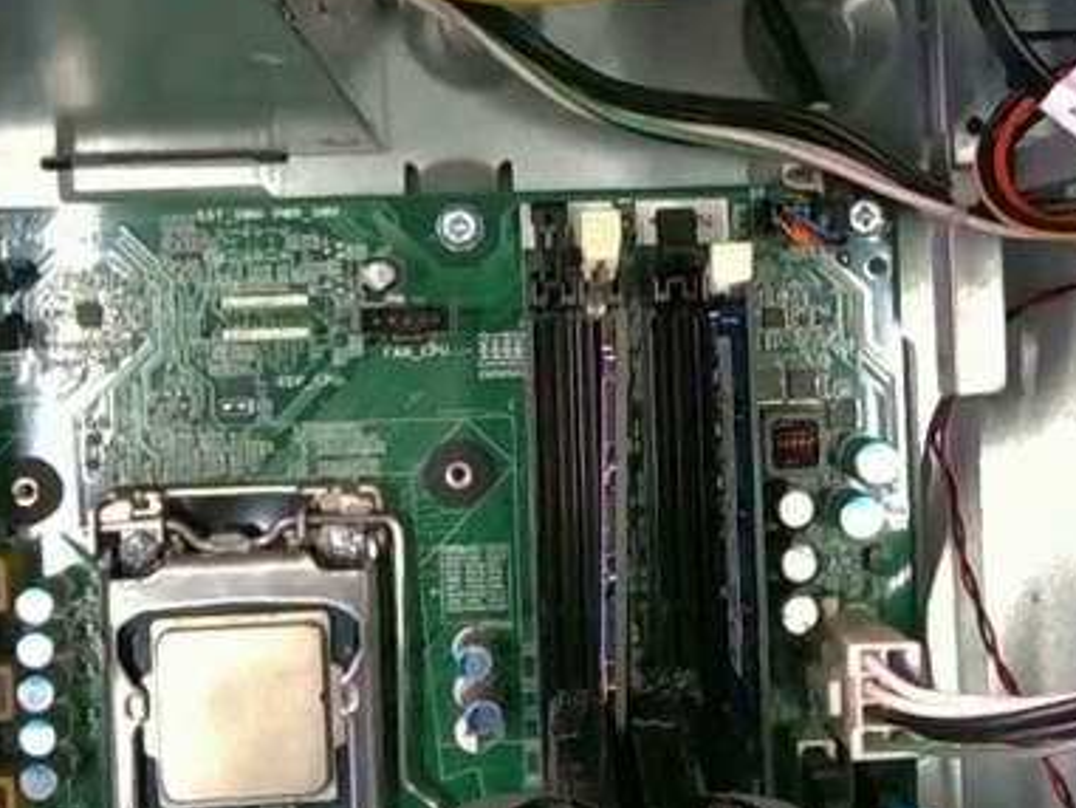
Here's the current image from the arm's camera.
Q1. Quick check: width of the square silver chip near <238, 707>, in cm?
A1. around 3.0 centimetres

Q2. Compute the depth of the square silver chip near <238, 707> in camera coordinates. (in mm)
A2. around 189 millimetres

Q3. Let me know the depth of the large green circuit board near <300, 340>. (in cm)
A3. around 19.7 centimetres

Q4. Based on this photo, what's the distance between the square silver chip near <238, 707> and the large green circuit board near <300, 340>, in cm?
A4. around 6.3 centimetres

